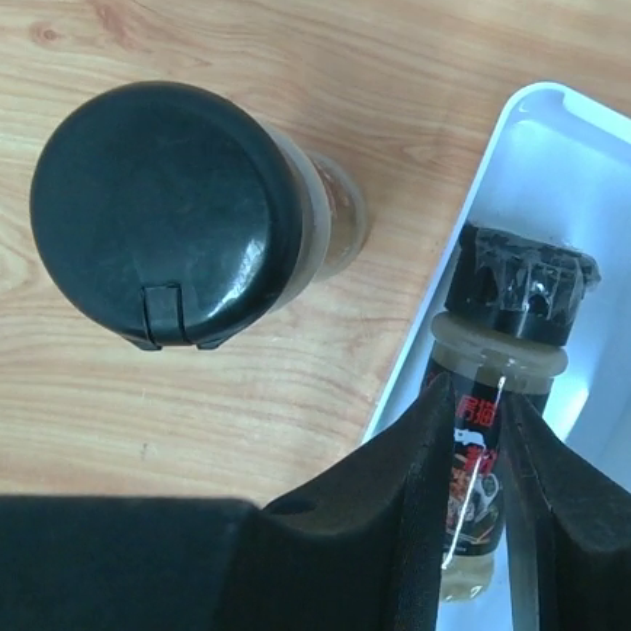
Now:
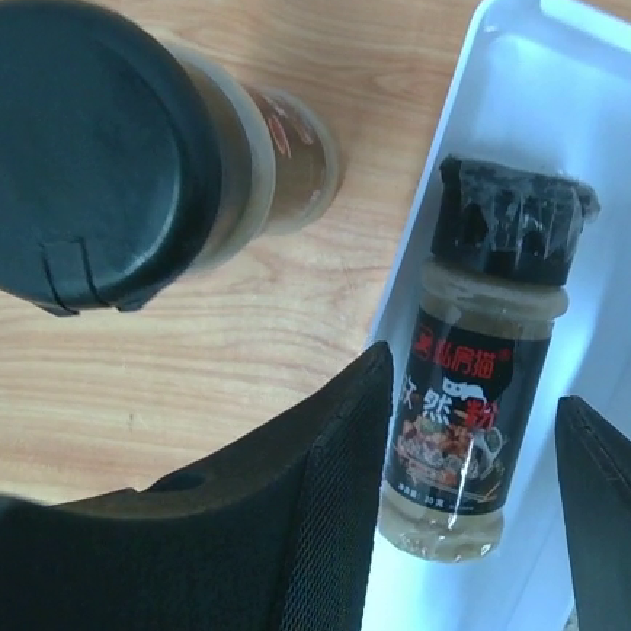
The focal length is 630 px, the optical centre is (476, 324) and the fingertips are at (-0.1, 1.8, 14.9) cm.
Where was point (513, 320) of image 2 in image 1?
[516, 375]
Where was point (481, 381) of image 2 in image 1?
[482, 428]
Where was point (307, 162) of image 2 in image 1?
[341, 220]
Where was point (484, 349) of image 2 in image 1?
[487, 399]
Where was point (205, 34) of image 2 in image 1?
[255, 98]
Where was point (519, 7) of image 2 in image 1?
[545, 102]
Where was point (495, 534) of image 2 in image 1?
[486, 577]
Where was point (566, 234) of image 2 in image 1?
[568, 300]
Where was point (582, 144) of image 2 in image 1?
[587, 220]
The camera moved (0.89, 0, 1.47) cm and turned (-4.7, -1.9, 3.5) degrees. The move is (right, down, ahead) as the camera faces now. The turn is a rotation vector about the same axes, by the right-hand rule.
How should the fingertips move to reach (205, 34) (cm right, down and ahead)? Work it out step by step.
Same point in image 1: (255, 98)
Lens distortion: small
Without the rotation = (255, 98) rotated by (4.7, 1.9, -3.5) degrees = (256, 55)
Parallax in x = 256 - 205 = 51 px
Pixels from centre = 256 - 476 = -220 px
Depth = (focal length × move right - pixels from centre × move ahead) / parallax = (630 × 0.89 - (-220) × 1.47) / 51 = (560.7 - (-323.4)) / 51 = 884.1 / 51 = 17.3 cm
Right of the camera = (x - centre x) × depth / focal length = (205 - 476) × 17.3 / 630 = -7.4 cm
Down from the camera = (y - centre y) × depth / focal length = (34 - 324) × 17.3 / 630 = -8.0 cm
Offset = (right, down, depth) - fingertips = (-7.4, -8.0, 17.3) - (-0.1, 1.8, 14.9) = (-7.3, -9.8, 2.4) cm
Between the fingers? no
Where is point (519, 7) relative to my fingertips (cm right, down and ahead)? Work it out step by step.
Same point in image 1: (545, 102)
Lens distortion: small
Without the rotation = (545, 102) rotated by (4.7, 1.9, -3.5) degrees = (553, 36)
Parallax in x = 553 - 519 = 34 px
Pixels from centre = 553 - 476 = 77 px
Depth = (focal length × move right - pixels from centre × move ahead) / parallax = (630 × 0.89 - 77 × 1.47) / 34 = (560.7 - 113.19) / 34 = 447.51 / 34 = 13.2 cm
Right of the camera = (x - centre x) × depth / focal length = (519 - 476) × 13.2 / 630 = 0.9 cm
Down from the camera = (y - centre y) × depth / focal length = (7 - 324) × 13.2 / 630 = -6.6 cm
Offset = (right, down, depth) - fingertips = (0.9, -6.6, 13.2) - (-0.1, 1.8, 14.9) = (1.0, -8.4, -1.7) cm
Between the fingers? no
